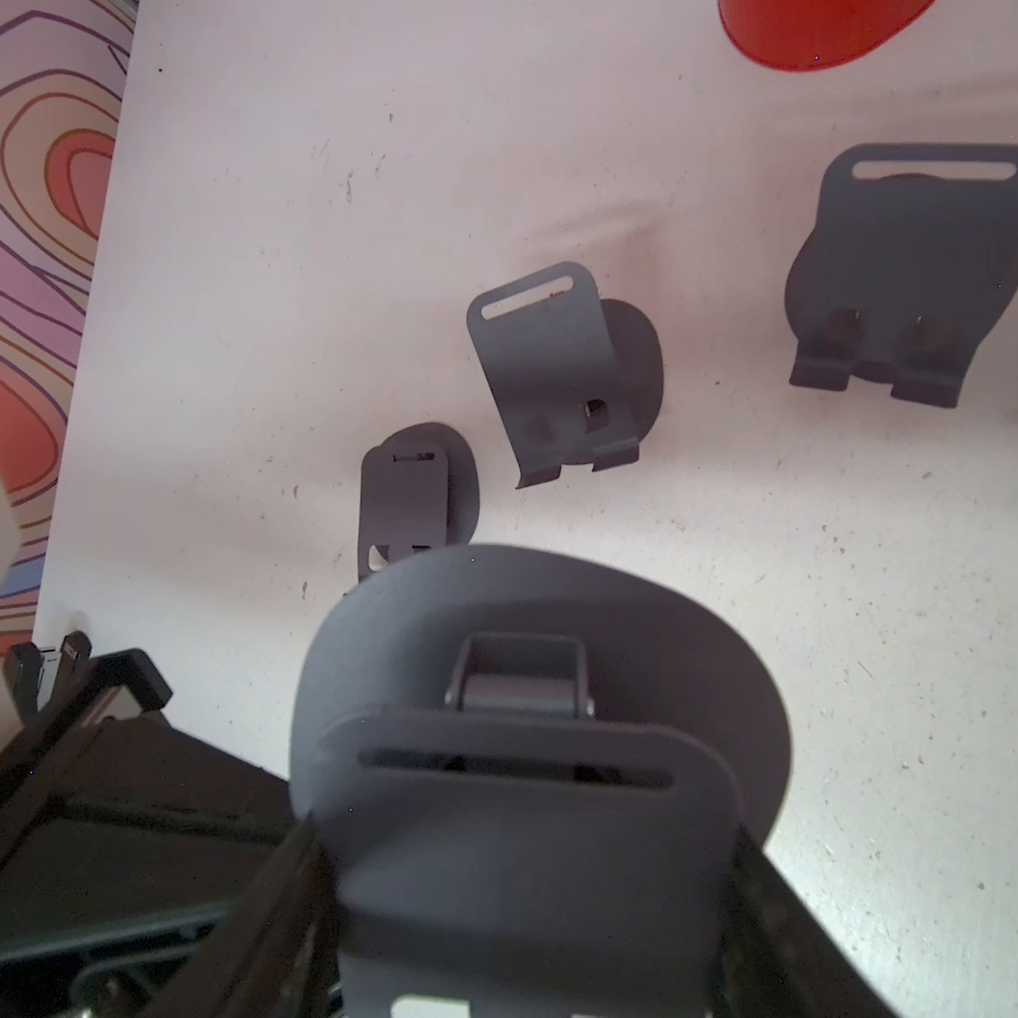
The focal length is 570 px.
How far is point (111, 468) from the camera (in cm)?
49.7
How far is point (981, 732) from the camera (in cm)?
22.7
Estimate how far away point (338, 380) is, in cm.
39.3
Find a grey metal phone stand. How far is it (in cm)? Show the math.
Location: (905, 273)
Edge pixels: (875, 381), (941, 144)
Span in pixels = sqrt((941 - 875)^2 + (381 - 144)^2) = 246 px
True span ≈ 8.2 cm
Distance from the camera = focal length * true span / span in pixels = 570 * 8.2 / 246 = 19.0 cm
